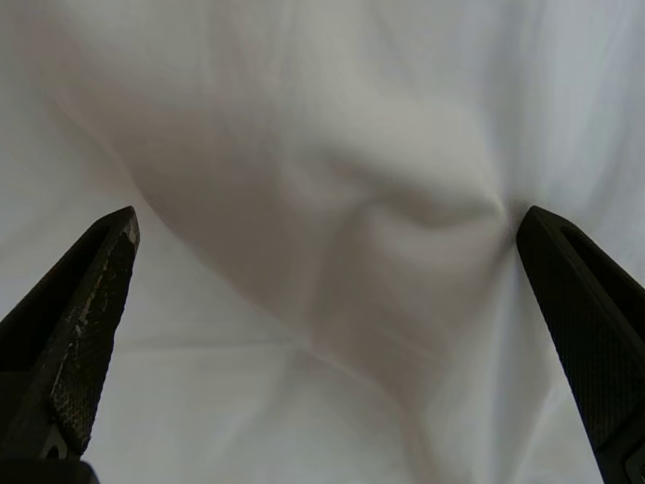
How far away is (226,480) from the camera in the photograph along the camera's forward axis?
193 mm

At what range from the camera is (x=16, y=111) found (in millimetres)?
162

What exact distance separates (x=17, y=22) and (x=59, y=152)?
41mm

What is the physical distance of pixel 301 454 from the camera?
0.20 m

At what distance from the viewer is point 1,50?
16.0 centimetres

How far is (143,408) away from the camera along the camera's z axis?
0.18m

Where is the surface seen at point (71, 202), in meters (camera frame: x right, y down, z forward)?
(-0.086, -0.013, 0.168)

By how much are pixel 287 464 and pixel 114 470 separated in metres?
0.07

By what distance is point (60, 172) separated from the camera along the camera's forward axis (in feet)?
0.55

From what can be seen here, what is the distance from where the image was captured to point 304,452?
0.668 feet

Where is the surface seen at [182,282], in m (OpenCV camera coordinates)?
(-0.050, 0.014, 0.179)

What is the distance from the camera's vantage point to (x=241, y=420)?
193 millimetres

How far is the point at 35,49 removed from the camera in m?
0.15

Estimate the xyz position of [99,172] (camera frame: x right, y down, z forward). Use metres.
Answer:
(-0.077, -0.024, 0.170)

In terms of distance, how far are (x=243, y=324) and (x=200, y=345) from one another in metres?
0.02
